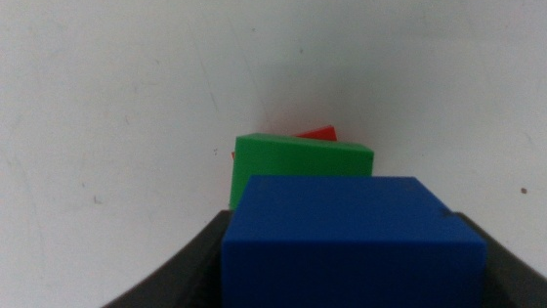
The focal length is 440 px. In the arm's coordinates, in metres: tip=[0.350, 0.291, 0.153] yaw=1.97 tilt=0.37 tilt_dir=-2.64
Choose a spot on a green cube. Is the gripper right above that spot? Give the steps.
Green cube: pixel (272, 154)
Where the gripper would land: (337, 248)
Gap right in the image ~ -0.027 m
Gap up in the image ~ 0.022 m
Image right, in the arm's axes = (cos(yaw), sin(yaw)) = (cos(1.97), sin(1.97)) = (-0.389, 0.921)
Image up, in the arm's axes = (-sin(yaw), cos(yaw)) = (-0.921, -0.389)
Move = gap right * image right + gap up * image up = -0.027 * (-0.389, 0.921) + 0.022 * (-0.921, -0.389) = (-0.010, -0.033) m
Target = tip + move = (0.350, 0.291) + (-0.010, -0.033) = (0.340, 0.258) m
Length of the move = sqrt((-0.010)**2 + (-0.033)**2) = 0.034 m
Lined up (within 0.02 m)? 0.034 >= 0.02, so no
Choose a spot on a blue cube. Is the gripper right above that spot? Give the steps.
Blue cube: pixel (339, 241)
Where the gripper would land: (337, 248)
Gap right in the image ~ 0.001 m
Gap up in the image ~ 0.003 m
Image right, in the arm's axes = (cos(yaw), sin(yaw)) = (cos(1.97), sin(1.97)) = (-0.389, 0.921)
Image up, in the arm's axes = (-sin(yaw), cos(yaw)) = (-0.921, -0.389)
Move = gap right * image right + gap up * image up = 0.001 * (-0.389, 0.921) + 0.003 * (-0.921, -0.389) = (-0.003, 0.000) m
Target = tip + move = (0.350, 0.291) + (-0.003, 0.000) = (0.347, 0.291) m
Length of the move = sqrt((-0.003)**2 + 0.000**2) = 0.003 m
Lined up (within 0.02 m)? 0.003 < 0.02, so yes
